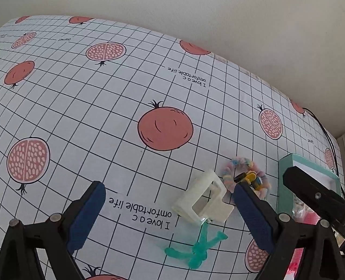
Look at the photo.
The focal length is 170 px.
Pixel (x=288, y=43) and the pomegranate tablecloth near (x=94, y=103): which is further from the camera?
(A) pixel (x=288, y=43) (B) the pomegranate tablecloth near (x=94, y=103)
A
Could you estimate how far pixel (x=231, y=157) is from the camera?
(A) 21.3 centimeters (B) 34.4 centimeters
A
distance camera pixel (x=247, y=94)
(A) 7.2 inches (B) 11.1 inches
B
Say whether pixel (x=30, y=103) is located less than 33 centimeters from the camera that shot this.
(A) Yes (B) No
A
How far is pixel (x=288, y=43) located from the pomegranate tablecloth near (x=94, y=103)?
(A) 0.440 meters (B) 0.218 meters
A
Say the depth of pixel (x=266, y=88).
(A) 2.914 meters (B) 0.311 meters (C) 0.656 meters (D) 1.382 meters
B
